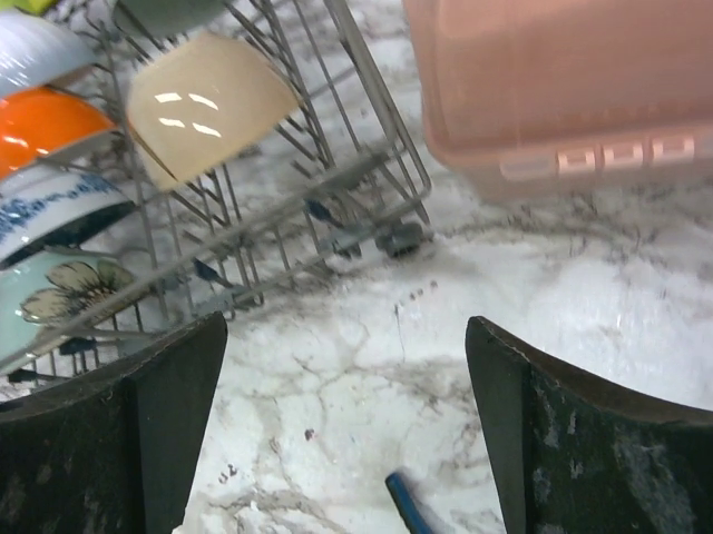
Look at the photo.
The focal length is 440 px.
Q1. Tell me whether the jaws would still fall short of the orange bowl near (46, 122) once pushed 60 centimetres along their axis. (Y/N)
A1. N

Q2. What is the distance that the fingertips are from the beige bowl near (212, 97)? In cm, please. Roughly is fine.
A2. 17 centimetres

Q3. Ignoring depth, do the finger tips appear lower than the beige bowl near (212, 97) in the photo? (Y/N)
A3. Y

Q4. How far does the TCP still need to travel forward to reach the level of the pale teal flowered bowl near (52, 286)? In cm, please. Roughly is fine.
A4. 11 centimetres

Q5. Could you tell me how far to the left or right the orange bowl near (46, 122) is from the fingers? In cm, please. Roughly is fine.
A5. Left 26 centimetres

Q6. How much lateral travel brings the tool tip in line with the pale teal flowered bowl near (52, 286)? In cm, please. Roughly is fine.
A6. Left 21 centimetres

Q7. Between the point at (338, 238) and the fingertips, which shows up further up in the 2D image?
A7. The point at (338, 238)

